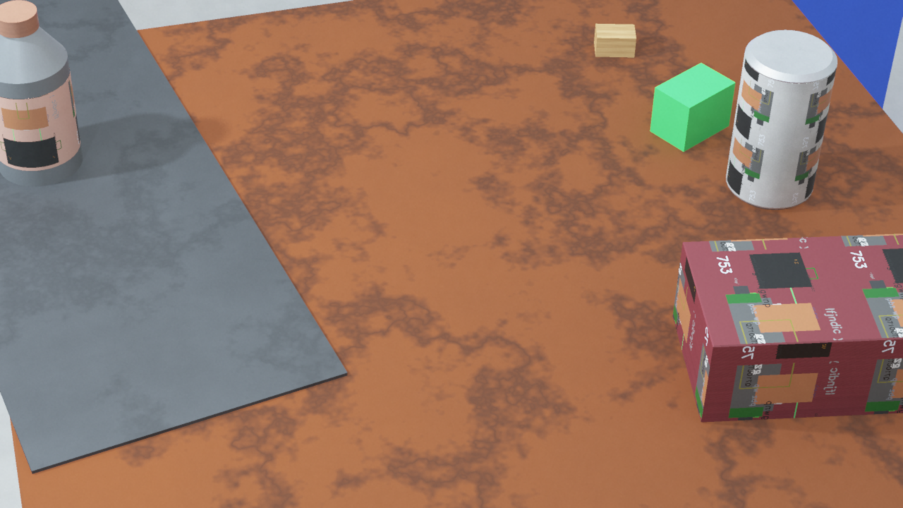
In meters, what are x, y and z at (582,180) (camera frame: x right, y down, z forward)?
(0.100, -0.056, 1.315)

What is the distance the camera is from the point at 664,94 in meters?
1.33

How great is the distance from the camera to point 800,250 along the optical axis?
1.15 metres

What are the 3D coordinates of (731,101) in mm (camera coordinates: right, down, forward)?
(222, -120, 1358)

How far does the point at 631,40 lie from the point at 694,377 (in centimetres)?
40.0

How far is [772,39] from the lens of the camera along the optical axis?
1.25m

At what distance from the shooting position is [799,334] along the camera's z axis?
3.558 ft

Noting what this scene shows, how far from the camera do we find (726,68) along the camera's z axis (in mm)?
1437

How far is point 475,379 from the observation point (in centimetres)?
114.6

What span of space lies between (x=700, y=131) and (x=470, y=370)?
1.046 feet

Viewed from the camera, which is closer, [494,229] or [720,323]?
[720,323]

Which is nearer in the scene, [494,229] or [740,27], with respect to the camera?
[494,229]

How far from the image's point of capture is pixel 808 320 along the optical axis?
3.591 ft

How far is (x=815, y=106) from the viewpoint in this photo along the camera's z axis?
1232 mm

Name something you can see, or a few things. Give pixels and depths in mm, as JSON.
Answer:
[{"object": "can", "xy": [780, 118], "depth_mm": 1234}, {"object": "bottle", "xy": [35, 102], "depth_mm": 1246}]

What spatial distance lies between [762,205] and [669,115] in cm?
11.0

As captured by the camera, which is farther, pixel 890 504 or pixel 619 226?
pixel 619 226

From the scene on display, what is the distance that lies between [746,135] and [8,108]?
0.54m
